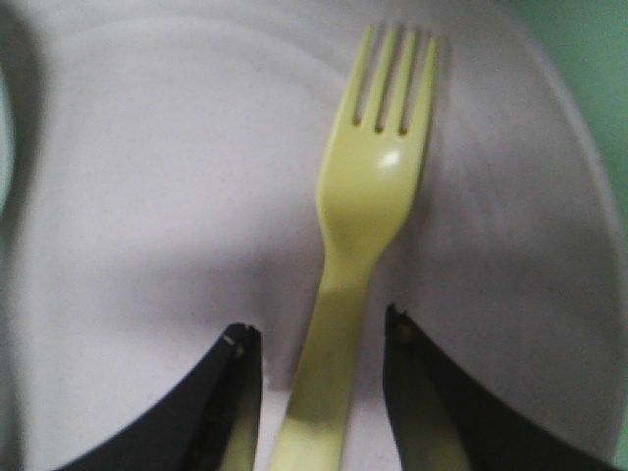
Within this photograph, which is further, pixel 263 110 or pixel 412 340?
pixel 263 110

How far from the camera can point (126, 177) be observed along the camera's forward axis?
0.457 feet

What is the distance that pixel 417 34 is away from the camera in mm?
124

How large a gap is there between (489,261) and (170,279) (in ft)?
0.30

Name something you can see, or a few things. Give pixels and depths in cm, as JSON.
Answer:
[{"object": "plate", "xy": [146, 196], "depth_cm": 13.9}, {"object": "fork", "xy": [368, 207], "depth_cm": 12.5}]

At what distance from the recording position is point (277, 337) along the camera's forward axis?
14.1cm

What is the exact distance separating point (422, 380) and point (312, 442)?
0.202ft

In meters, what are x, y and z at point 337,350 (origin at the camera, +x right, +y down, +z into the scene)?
(0.007, 0.034, 0.130)

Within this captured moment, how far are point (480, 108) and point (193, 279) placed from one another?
9.3 centimetres

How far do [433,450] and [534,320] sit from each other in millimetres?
68

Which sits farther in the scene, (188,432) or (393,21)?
(393,21)

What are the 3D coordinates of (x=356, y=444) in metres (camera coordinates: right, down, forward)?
(0.013, 0.065, 0.143)

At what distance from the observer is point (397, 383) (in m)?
0.10

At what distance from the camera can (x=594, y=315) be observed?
0.13m

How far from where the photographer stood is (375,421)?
0.465ft

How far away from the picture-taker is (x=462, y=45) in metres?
0.12

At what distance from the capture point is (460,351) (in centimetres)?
13.7

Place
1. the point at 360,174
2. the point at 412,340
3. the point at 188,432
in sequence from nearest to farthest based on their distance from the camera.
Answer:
the point at 188,432 → the point at 412,340 → the point at 360,174
